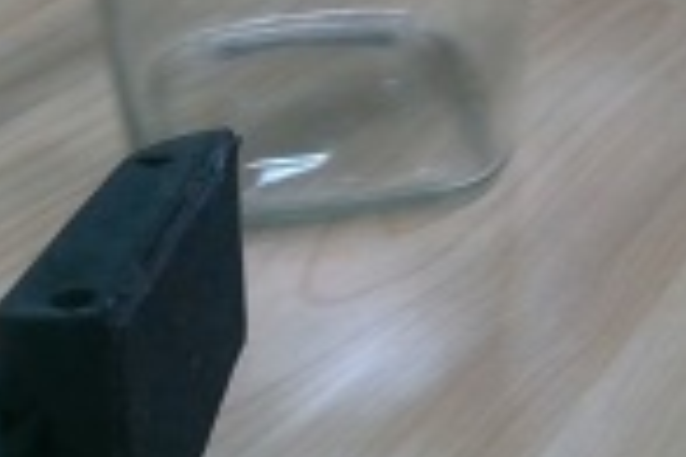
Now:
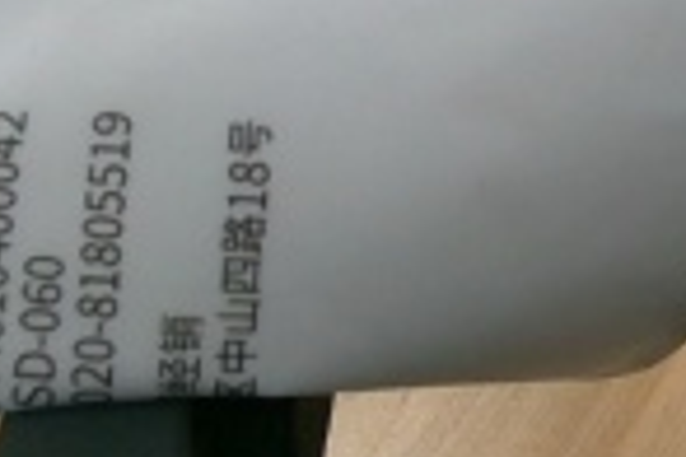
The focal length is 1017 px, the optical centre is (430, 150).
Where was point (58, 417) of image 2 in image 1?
on the gripper
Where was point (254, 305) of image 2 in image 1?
out of view
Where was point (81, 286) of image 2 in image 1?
out of view
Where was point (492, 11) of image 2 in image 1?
out of view
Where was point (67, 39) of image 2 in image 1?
out of view
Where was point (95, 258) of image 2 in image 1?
out of view
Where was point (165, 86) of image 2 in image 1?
out of view
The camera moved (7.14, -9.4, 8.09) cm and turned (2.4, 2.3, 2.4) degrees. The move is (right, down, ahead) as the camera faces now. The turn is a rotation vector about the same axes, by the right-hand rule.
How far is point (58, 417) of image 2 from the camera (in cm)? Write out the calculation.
In image 1: it moves with the camera, so can't triangulate
Depth by eye ~ 5.8 cm
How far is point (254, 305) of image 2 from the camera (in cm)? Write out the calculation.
In image 1: out of view, so can't triangulate
Depth by eye ~ 5.8 cm
